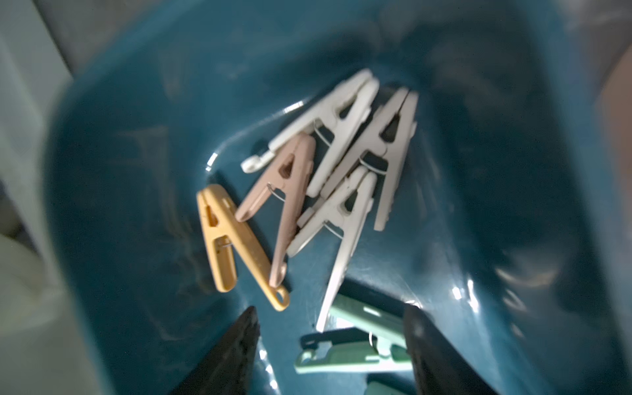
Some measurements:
fingertips to the dark blue tray seen at (137, 171): 9.1 centimeters to the left, 4.9 centimeters up and 3.5 centimeters forward
the loose clothespins seen at (352, 116) left-right relation to gripper: right
alignment offset from the tool axis to the green clothespin seen at (355, 357): 1.5 centimeters to the right and 4.0 centimeters down
Fingers up or down in cam image for the loose clothespins seen at (352, 116): up
the loose clothespins seen at (352, 116) axial distance ahead of gripper: 3.9 centimeters
